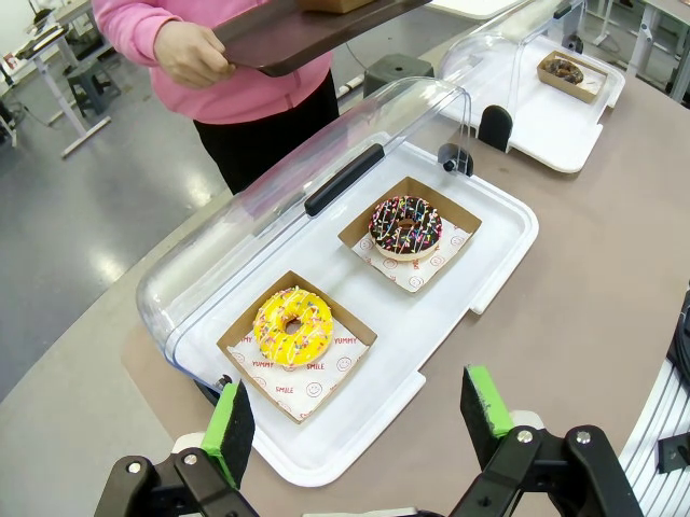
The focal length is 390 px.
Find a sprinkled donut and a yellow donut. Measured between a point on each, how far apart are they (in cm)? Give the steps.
Sprinkled donut: at (405, 226), depth ≈ 48.5 cm
Yellow donut: at (295, 304), depth ≈ 44.8 cm
Gap across the image ≈ 16.3 cm
Depth gap = 48.5 - 44.8 = 3.7 cm
Distance = sqrt(gap across the image^2 + depth gap^2) = sqrt(16.3^2 + 3.7^2) = 16.7 cm
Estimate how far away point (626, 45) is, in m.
2.352
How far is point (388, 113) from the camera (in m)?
0.387
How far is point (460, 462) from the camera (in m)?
0.368
